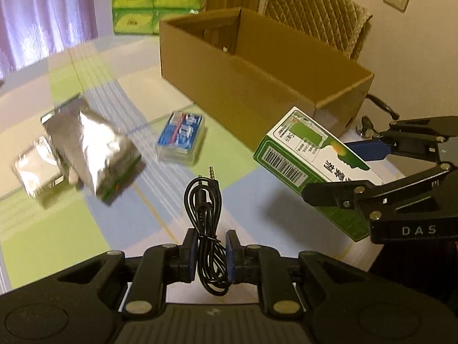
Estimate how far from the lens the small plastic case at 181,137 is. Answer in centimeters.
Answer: The camera is 32.4 centimeters from the small plastic case at 181,137.
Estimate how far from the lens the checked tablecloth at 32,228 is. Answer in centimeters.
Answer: The camera is 24.9 centimeters from the checked tablecloth at 32,228.
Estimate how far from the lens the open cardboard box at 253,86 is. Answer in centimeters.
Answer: The camera is 31.0 centimeters from the open cardboard box at 253,86.
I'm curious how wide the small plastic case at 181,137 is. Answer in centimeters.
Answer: It measures about 5.5 centimeters.
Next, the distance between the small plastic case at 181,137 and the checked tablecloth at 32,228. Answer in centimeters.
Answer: ~22.9 centimeters
